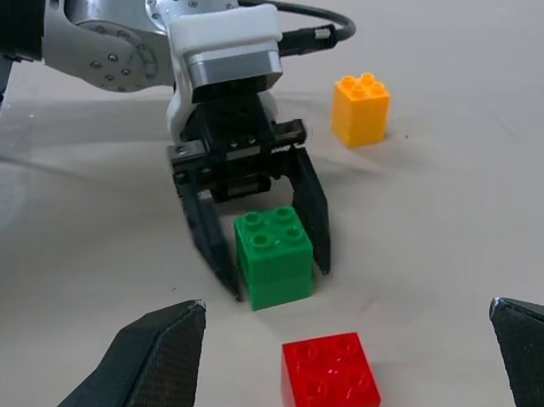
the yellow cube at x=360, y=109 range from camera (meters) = 0.32
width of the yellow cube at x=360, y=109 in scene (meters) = 0.04
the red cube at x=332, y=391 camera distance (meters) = 0.17
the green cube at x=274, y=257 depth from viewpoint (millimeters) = 217
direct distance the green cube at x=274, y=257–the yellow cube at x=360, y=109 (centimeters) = 16
